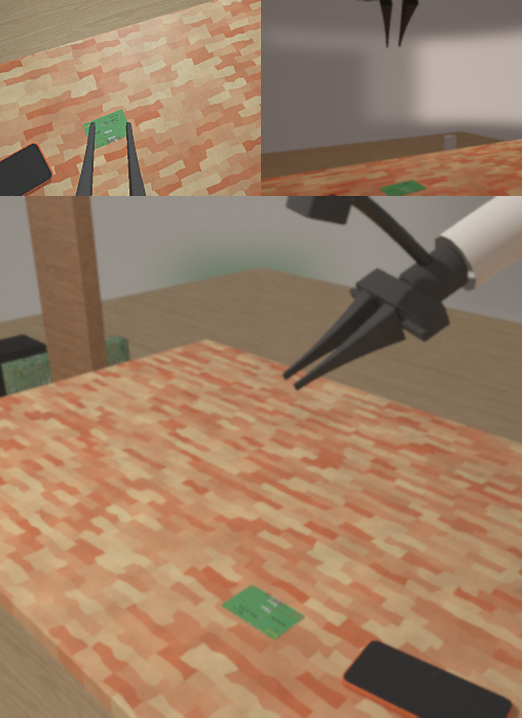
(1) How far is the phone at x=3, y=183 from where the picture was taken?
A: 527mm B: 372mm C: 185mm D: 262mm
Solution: B: 372mm
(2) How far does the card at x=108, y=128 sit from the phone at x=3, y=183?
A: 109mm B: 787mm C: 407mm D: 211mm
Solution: D: 211mm
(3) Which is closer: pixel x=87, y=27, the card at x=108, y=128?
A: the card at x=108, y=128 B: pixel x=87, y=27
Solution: A: the card at x=108, y=128
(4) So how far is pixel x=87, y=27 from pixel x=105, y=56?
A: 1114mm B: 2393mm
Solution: A: 1114mm
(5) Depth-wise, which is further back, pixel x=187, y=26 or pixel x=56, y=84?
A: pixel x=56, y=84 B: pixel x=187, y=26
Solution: B: pixel x=187, y=26
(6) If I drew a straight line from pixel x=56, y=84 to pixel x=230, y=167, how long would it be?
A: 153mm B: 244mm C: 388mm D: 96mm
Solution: C: 388mm
